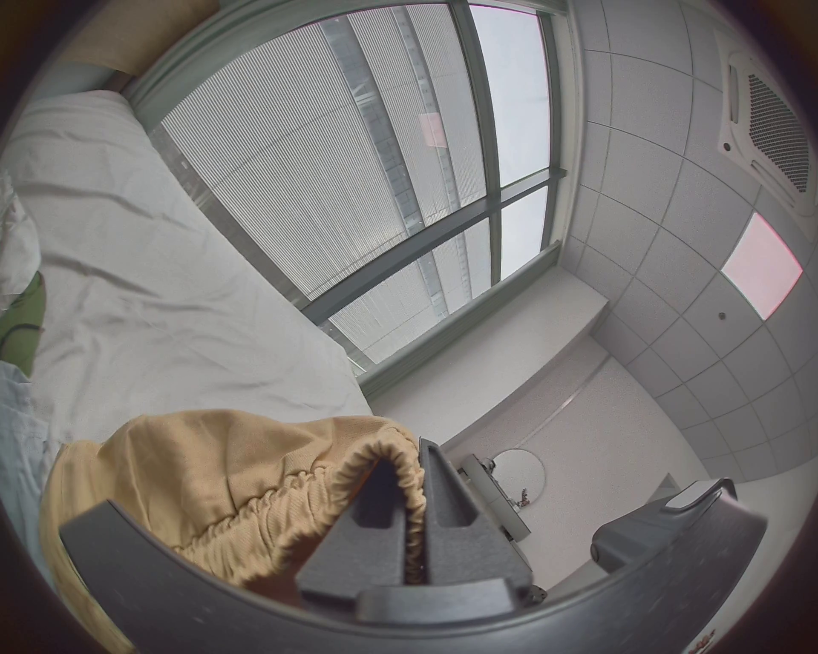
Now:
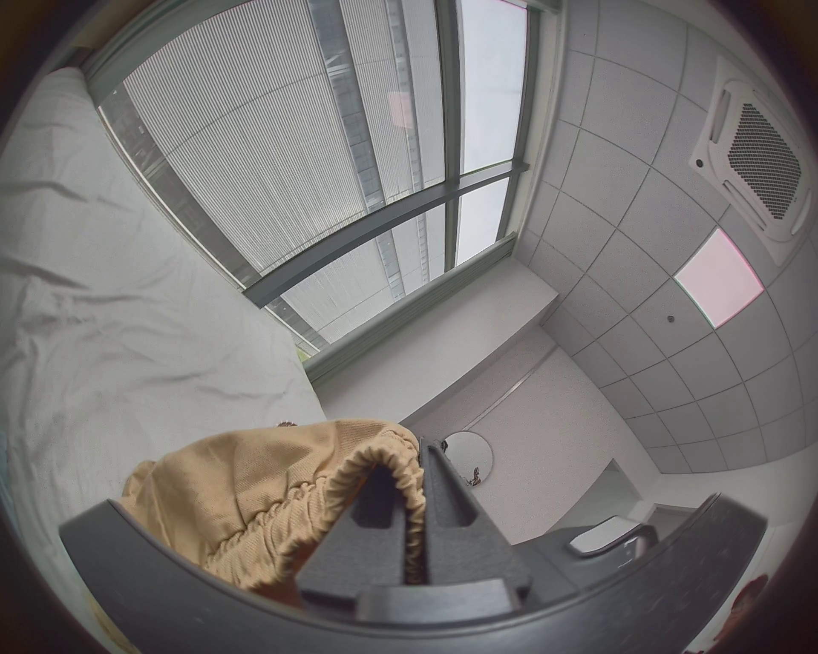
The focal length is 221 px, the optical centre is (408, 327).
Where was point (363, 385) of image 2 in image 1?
[414, 401]
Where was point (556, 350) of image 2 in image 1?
[609, 360]
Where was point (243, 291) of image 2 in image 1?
[299, 311]
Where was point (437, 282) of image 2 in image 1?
[484, 297]
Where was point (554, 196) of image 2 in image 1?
[594, 200]
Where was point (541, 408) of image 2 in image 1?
[596, 423]
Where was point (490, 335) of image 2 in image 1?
[541, 347]
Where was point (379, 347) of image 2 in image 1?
[430, 363]
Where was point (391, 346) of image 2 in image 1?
[441, 362]
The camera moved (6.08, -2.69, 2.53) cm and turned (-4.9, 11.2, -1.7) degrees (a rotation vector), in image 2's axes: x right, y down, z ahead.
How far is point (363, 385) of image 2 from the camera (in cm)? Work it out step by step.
In image 1: (414, 401)
Lens distortion: small
With the camera's turn undone = (414, 401) rotated by (4.9, -11.2, 1.7) degrees = (369, 381)
Disparity in x = 369 - 363 = 6 px, too small to triangulate
Estimated depth ≈ 205.7 cm
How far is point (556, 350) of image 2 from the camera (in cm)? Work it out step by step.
In image 1: (609, 360)
Lens distortion: too large to triangulate
Estimated depth ≈ 269.7 cm
